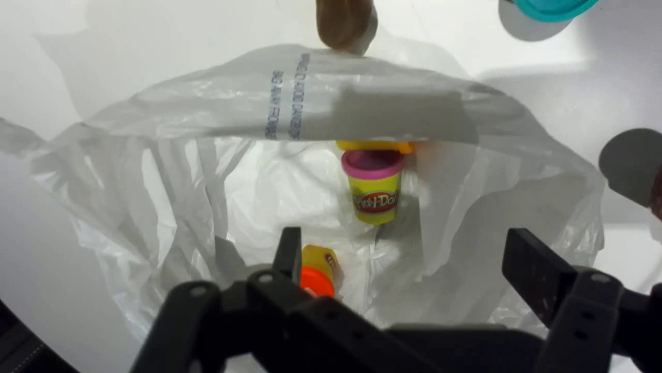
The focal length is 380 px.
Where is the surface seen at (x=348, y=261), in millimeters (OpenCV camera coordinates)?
(16, 72, 378)

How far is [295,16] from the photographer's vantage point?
0.963 ft

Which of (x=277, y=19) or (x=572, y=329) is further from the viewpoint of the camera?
(x=277, y=19)

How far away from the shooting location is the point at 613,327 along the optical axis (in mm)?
87

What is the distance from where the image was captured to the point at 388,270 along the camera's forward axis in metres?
0.369

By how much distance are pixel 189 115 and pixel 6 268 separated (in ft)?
1.599

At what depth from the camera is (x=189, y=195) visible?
354mm

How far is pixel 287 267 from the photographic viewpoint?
125 millimetres

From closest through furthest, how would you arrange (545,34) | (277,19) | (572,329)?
(572,329) < (545,34) < (277,19)

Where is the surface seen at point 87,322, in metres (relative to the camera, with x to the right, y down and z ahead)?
(-0.341, 0.186, 0.529)

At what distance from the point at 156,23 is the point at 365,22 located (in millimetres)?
184

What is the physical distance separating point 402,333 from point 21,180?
1.652 ft

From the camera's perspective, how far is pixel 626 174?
11.68 inches

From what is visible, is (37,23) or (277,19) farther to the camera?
(37,23)

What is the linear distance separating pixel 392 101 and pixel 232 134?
0.097 meters

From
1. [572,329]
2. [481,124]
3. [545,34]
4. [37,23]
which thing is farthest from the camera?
[37,23]

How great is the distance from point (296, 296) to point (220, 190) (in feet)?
0.950

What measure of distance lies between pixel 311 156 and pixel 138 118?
0.151 metres

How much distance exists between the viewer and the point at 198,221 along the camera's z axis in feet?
1.221

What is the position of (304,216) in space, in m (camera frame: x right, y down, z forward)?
(-0.027, 0.027, 0.367)

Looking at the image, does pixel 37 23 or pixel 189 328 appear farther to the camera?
pixel 37 23

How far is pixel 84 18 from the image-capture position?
12.99 inches

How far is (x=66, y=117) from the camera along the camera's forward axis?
0.380m
